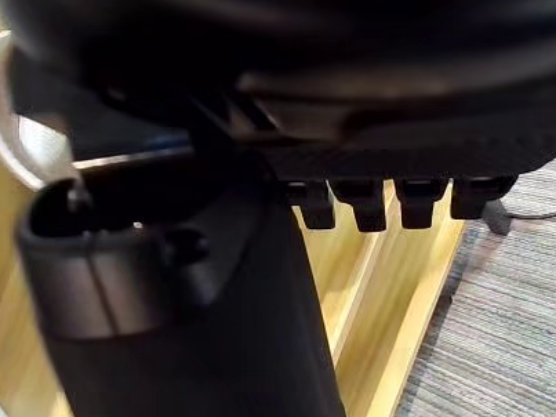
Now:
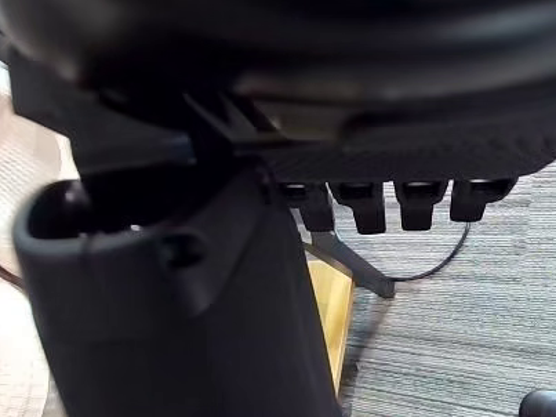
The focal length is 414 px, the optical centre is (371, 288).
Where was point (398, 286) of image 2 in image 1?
[514, 224]
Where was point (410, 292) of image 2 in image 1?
[527, 232]
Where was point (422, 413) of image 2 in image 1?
[511, 358]
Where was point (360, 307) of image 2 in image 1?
[468, 239]
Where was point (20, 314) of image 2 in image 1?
hidden
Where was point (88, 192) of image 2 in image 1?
on the gripper
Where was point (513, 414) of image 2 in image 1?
out of view
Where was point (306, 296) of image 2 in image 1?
on the gripper
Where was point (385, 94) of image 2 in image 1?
on the gripper
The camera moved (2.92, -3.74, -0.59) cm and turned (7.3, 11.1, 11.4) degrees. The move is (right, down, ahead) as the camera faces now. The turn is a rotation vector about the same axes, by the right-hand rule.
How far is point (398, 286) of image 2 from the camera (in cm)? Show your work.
In image 1: (514, 224)
Lens distortion: small
Corrected for the turn = (514, 224) rotated by (-7.3, -11.1, -11.4) degrees = (419, 261)
Parallax in y = 261 - 286 = -25 px
Pixels from centre = 261 - 288 = -27 px
Depth = (focal length × move down - pixels from centre × move ahead) / parallax = (414 × (-3.74) - (-27) × (-0.59)) / (-25) = (-1548.36 - 15.93) / (-25) = -1564.29 / (-25) = 62.6 cm
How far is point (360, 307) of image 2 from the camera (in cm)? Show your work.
In image 1: (468, 239)
Lens distortion: small
Corrected for the turn = (468, 239) rotated by (-7.3, -11.1, -11.4) degrees = (380, 283)
Parallax in y = 283 - 307 = -24 px
Pixels from centre = 283 - 288 = -5 px
Depth = (focal length × move down - pixels from centre × move ahead) / parallax = (414 × (-3.74) - (-5) × (-0.59)) / (-24) = (-1548.36 - 2.95) / (-24) = -1551.31 / (-24) = 64.6 cm
